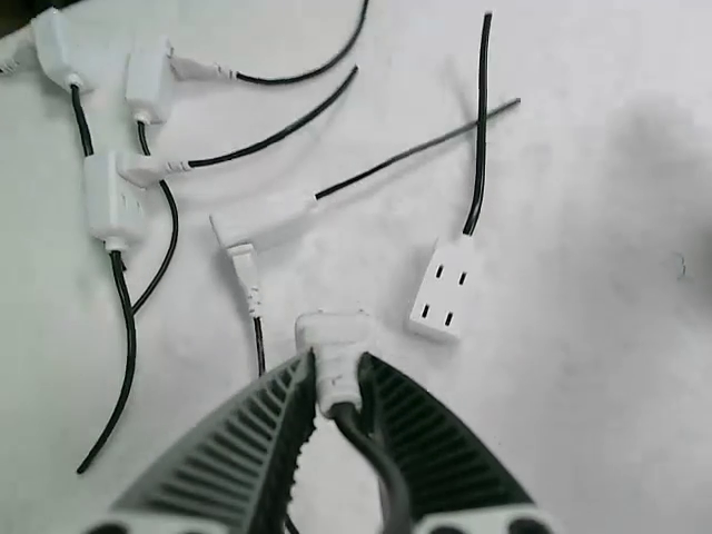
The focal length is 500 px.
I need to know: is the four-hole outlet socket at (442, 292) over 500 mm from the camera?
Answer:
No
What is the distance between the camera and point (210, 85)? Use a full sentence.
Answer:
Point (210, 85) lies at roughly 289 mm from the camera.
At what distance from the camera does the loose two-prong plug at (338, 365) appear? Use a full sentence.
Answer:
The distance from the camera to the loose two-prong plug at (338, 365) comes out to 124 mm.
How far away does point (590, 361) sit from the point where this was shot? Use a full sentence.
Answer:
Seen from the camera, point (590, 361) lies at a depth of 248 mm.
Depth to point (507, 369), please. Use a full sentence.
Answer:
The camera sees point (507, 369) at a depth of 253 mm.
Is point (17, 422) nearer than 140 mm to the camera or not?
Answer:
No
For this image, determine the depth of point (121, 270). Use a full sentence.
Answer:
In camera coordinates, point (121, 270) has a depth of 272 mm.
